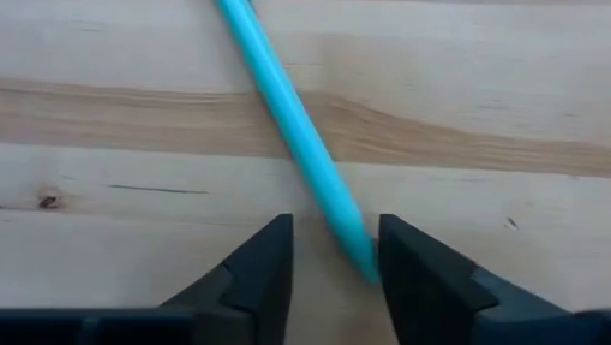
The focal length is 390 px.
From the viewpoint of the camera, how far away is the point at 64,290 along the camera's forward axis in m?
0.108

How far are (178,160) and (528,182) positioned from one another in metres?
0.106

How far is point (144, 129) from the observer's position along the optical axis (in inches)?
4.70

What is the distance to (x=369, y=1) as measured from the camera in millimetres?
130

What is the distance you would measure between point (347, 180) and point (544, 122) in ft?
0.216

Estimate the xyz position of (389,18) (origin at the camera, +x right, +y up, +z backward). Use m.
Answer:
(0.028, 0.051, -0.129)

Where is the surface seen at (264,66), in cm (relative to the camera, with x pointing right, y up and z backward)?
(-1.2, 3.2, -11.6)

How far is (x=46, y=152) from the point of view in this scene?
0.118 meters

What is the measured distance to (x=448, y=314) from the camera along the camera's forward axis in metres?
0.066

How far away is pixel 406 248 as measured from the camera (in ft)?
0.270

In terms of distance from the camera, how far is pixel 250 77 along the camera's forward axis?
0.124 metres

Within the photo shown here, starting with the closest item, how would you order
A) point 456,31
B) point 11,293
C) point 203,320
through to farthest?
point 203,320 → point 11,293 → point 456,31

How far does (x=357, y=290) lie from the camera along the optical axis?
0.108 metres

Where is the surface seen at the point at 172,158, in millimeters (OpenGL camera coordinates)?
(-40, 4, -117)

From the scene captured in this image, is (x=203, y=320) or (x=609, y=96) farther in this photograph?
(x=609, y=96)

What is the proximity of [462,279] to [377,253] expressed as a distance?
0.042m

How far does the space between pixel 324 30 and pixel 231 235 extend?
0.238 ft

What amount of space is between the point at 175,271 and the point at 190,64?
0.064 meters

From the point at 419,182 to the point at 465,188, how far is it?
0.045 feet

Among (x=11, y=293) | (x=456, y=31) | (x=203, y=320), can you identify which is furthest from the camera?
(x=456, y=31)

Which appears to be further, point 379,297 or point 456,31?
point 456,31

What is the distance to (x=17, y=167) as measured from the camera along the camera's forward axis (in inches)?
4.58
